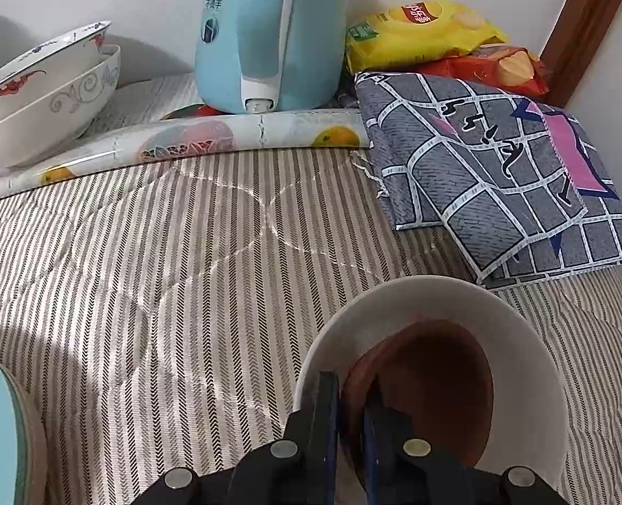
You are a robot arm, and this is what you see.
depth gap the point at (x=191, y=110) vs the point at (x=256, y=434):
162 mm
the point at (x=179, y=378) range from camera:
162 mm
Distance (the point at (x=133, y=319), the point at (x=191, y=110)):
227 mm
depth at the point at (x=332, y=148):
283 mm
the point at (x=303, y=149) distance to camera:
279 mm
